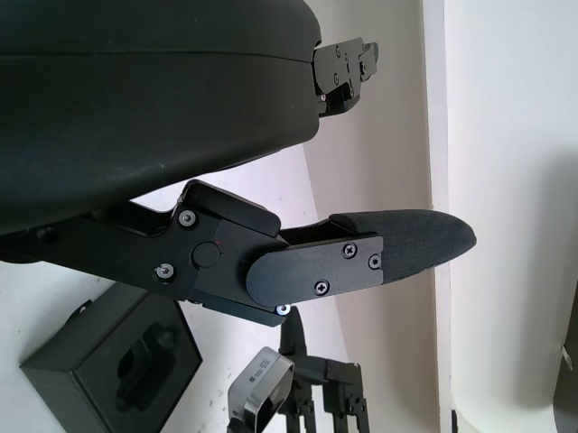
The spot at pixel x=516, y=44 is at a depth of 539 millimetres.
The direct distance between the spot at pixel x=546, y=38 and the spot at pixel x=516, y=44 works out to 40 millimetres.
Of the spot at pixel x=141, y=361 and the spot at pixel x=546, y=38, the lower depth value goes to the spot at pixel x=141, y=361.
The distance from the camera to the spot at pixel x=329, y=148 is 675 millimetres.
The spot at pixel x=141, y=361 and the spot at pixel x=68, y=359 are 47 millimetres apart.
